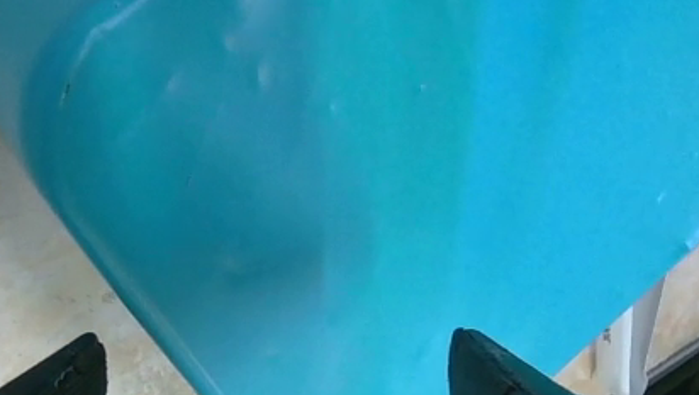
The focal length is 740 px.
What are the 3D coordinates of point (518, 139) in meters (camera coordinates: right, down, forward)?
(0.041, -0.014, 0.188)

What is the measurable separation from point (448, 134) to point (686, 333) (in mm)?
410

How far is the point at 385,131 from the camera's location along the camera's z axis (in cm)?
15.7

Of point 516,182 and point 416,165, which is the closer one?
point 416,165

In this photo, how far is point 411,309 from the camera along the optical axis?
186mm

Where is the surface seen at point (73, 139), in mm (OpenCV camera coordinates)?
(-43, -9, 111)

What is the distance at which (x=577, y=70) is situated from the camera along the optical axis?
7.49 inches

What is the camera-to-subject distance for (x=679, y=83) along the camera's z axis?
0.219m

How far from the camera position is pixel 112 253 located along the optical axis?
12.3 centimetres

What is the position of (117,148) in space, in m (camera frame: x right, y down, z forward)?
(-0.037, -0.008, 0.115)

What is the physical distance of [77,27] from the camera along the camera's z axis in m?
0.107

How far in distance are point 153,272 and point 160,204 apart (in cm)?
1.3

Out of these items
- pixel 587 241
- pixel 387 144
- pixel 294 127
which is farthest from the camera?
pixel 587 241

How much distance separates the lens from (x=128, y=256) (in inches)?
4.93

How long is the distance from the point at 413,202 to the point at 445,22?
0.040m

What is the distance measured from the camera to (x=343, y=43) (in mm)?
139

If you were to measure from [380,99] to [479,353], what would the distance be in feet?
0.180

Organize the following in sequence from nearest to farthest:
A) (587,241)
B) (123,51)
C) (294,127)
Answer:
(123,51) < (294,127) < (587,241)

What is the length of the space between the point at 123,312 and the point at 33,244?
3.6 cm

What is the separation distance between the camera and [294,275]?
0.512ft

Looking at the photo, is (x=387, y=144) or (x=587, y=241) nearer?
(x=387, y=144)

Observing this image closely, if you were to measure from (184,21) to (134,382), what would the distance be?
13.8cm

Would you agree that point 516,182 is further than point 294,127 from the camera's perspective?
Yes
